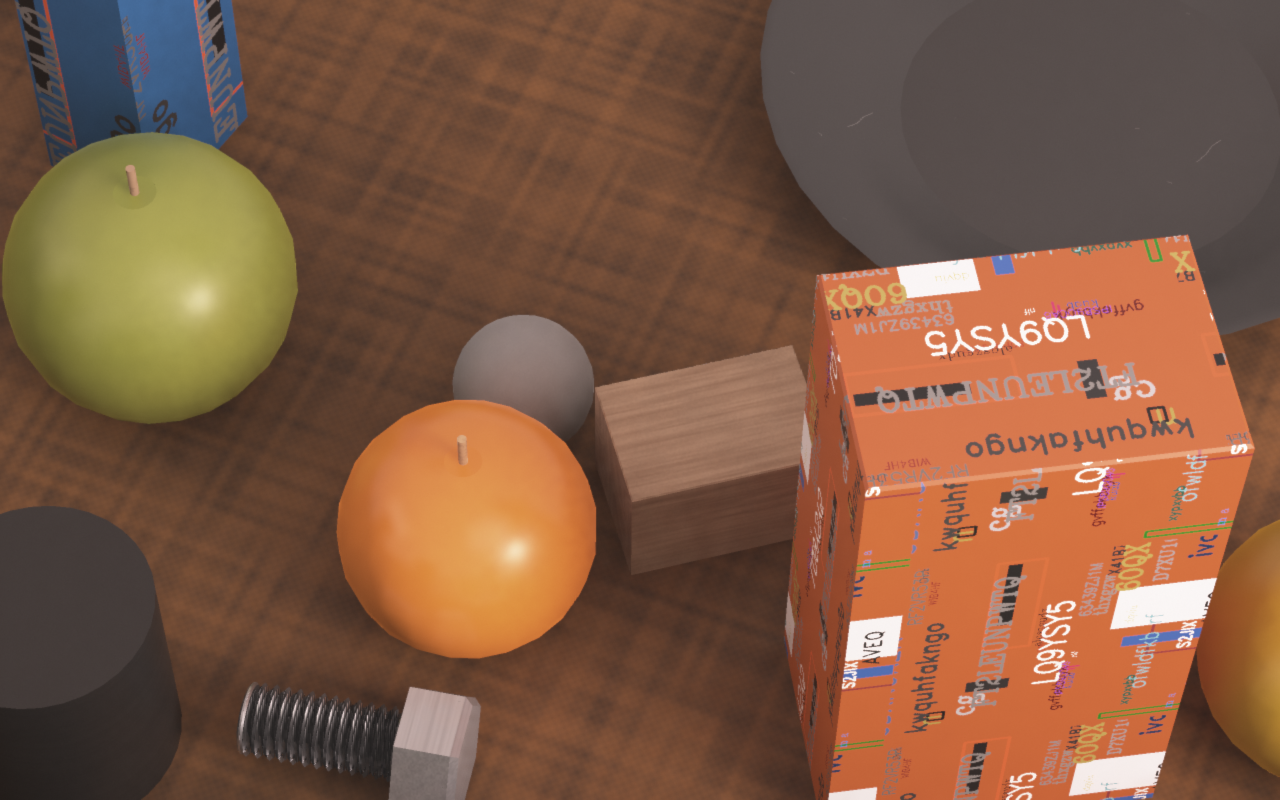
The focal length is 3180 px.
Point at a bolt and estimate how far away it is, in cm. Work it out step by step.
Pixel: (368, 737)
Endpoints: (237, 726), (475, 750)
Size in pixels = √((475 - 237)² + (750 - 726)²) = 239 px
True size ≈ 6.2 cm
Distance = focal length × true size / size in pixels = 3180 × 6.2 / 239 = 82.5 cm
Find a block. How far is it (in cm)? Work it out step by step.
Pixel: (702, 457)
Endpoints: (688, 367), (728, 552)
Size in pixels = √((728 - 688)² + (552 - 367)²) = 189 px
True size ≈ 5.3 cm
Distance = focal length × true size / size in pixels = 3180 × 5.3 / 189 = 89.2 cm
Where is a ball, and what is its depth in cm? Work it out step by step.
Pixel: (528, 372)
Endpoints: (465, 345), (593, 394)
Size in pixels = √((593 - 465)² + (394 - 345)²) = 137 px
True size ≈ 3.8 cm
Distance = focal length × true size / size in pixels = 3180 × 3.8 / 137 = 88.2 cm
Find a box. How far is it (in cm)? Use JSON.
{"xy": [1008, 521], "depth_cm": 72.0}
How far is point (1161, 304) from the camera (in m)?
0.73
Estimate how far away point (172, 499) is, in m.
0.90
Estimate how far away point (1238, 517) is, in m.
0.90
